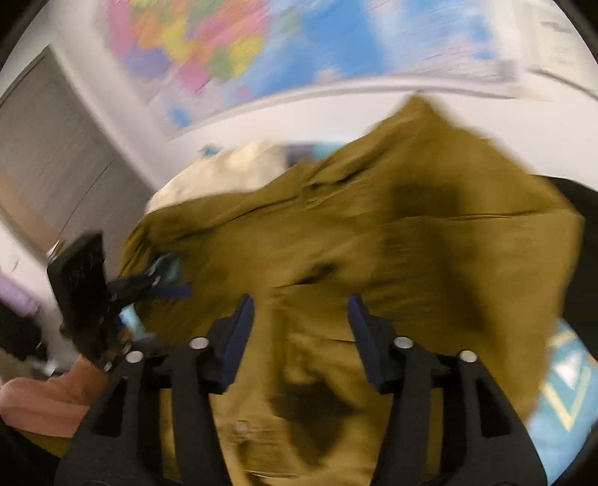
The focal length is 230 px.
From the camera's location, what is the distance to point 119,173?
110.7 cm

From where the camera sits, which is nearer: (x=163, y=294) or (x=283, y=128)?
(x=163, y=294)

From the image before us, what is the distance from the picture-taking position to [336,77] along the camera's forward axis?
25.1cm

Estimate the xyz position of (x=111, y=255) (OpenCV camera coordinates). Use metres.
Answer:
(-1.288, 0.056, 1.193)

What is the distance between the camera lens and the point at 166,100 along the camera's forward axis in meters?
0.47

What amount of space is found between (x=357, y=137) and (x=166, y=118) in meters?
0.60

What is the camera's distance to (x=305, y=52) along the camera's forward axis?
0.761 feet

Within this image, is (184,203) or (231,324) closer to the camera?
(231,324)

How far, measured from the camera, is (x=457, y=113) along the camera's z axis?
20.0 cm

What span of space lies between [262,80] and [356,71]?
0.532ft

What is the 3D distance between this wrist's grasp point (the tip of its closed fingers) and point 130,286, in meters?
0.25

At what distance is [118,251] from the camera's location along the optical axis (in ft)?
4.03

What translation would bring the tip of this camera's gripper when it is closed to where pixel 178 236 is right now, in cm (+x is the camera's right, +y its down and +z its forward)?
(-19.5, -5.4, 20.3)

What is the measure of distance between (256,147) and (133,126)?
2.619 ft

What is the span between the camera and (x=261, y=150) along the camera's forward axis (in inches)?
17.39

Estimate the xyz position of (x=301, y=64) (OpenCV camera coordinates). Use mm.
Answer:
(1, -259, 254)

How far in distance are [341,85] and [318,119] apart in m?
0.08

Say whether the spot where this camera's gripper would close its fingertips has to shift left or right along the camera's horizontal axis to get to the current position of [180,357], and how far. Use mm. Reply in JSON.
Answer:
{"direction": "left", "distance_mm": 43}

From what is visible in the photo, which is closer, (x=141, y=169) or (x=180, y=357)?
(x=180, y=357)

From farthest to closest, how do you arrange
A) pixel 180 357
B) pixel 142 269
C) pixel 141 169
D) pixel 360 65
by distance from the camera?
pixel 141 169 → pixel 142 269 → pixel 360 65 → pixel 180 357

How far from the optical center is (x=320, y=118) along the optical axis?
1.084ft

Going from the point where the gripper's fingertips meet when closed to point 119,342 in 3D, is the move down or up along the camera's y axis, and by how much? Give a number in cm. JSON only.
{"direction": "down", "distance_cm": 6.4}

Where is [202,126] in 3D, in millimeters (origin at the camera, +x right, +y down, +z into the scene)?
(-255, -313, 501)

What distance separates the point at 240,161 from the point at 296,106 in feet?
0.55

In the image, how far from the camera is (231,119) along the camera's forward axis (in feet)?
1.40

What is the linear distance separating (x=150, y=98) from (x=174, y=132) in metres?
0.15

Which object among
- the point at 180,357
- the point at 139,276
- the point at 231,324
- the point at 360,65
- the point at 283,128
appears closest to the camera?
the point at 180,357
